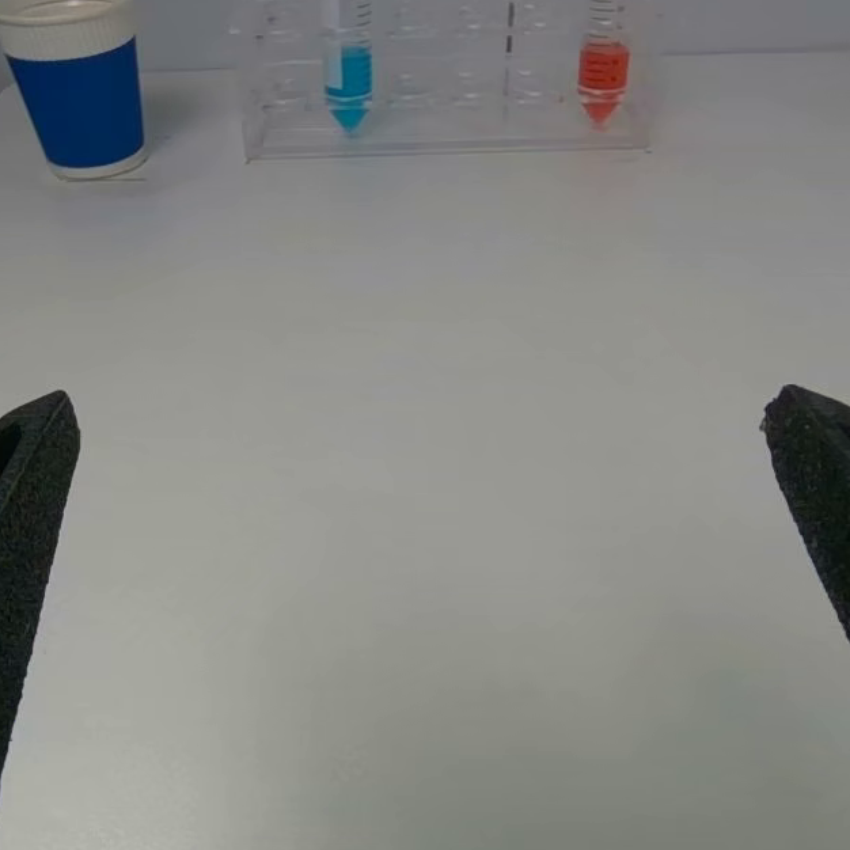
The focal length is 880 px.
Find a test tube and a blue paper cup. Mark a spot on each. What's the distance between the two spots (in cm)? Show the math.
Test tube: at (350, 86), depth: about 51.8 cm
Blue paper cup: at (67, 22), depth: about 45.3 cm
Offset across the image: about 14.7 cm
Depth offset = 51.8 - 45.3 = 6.5 cm
Straight-line distance = sqrt(offset across the image^2 + depth offset^2) = sqrt(14.7^2 + 6.5^2) = 16.1 cm
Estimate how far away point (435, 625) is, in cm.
26.9
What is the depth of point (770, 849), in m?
0.214
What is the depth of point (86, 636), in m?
0.272
